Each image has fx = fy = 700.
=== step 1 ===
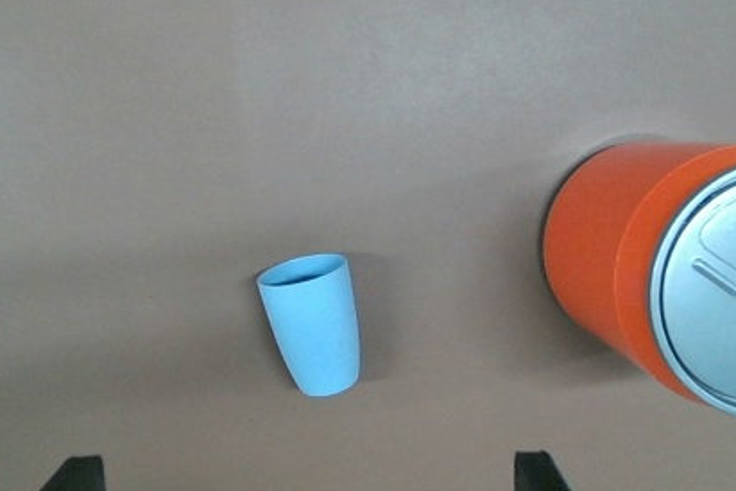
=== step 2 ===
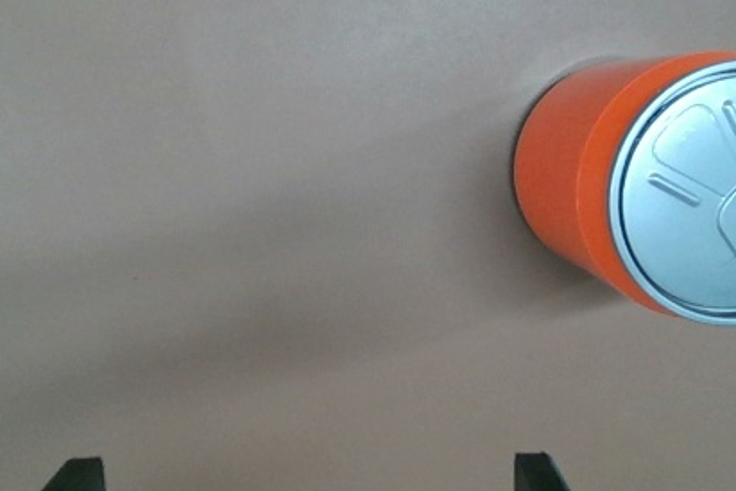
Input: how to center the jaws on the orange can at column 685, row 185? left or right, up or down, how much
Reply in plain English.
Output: You point straight at the orange can at column 685, row 185 after moving 21.5 centimeters to the right and 4.6 centimeters up.
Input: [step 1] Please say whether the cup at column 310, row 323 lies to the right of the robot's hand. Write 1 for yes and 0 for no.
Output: 0
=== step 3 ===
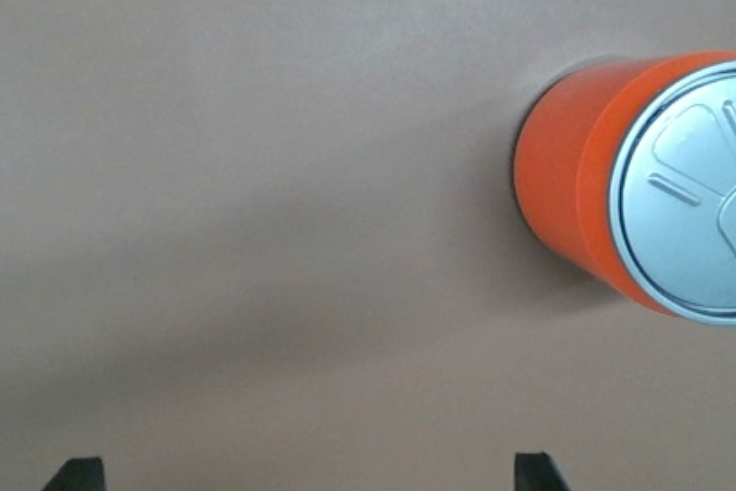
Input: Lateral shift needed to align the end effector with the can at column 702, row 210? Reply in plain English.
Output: Centering the tool tip on the can at column 702, row 210 calls for a sideways translation of 22.8 centimeters to the right.
